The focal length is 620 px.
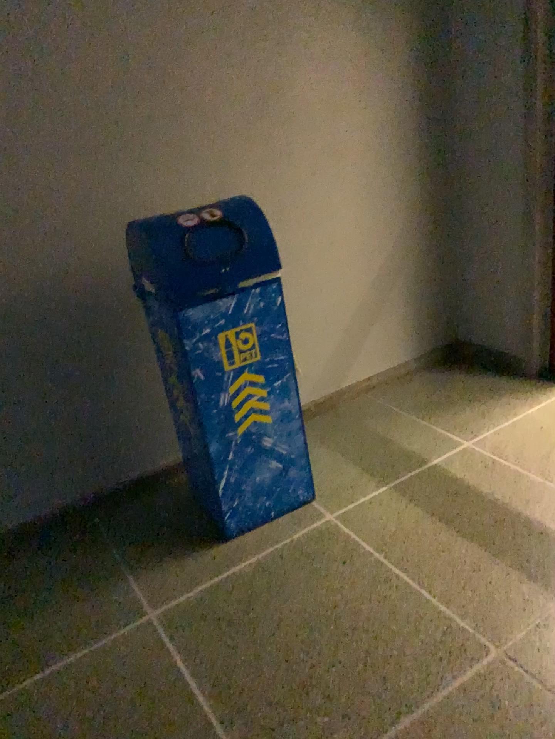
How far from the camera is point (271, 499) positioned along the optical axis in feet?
7.09

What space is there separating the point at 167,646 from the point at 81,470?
0.85 metres

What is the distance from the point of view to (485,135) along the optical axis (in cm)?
264

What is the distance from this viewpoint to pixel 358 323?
2.86 meters

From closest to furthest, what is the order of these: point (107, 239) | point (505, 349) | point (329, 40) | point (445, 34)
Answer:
point (107, 239) < point (329, 40) < point (445, 34) < point (505, 349)

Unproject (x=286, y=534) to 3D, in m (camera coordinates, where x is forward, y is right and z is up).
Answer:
(2.12, 0.03, -0.60)

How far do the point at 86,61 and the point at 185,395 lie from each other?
112 cm

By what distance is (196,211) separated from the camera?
1837 mm

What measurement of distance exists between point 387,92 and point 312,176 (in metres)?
0.51

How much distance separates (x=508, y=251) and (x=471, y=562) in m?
1.48

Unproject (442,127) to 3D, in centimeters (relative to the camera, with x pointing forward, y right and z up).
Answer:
(278, 75, 106)

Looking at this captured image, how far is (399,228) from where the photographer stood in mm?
2842

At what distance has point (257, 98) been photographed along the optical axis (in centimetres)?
231

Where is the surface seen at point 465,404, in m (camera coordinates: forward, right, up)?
(2.75, 0.84, -0.19)

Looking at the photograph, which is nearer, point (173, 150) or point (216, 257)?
point (216, 257)

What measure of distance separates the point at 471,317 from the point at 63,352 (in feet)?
6.45

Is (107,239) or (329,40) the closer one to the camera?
(107,239)

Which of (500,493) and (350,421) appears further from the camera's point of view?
(350,421)

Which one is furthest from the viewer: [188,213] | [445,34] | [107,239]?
[445,34]

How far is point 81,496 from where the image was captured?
7.86 feet

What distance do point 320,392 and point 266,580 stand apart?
3.60 ft

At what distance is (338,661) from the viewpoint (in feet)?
5.30

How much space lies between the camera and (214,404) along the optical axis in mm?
1943
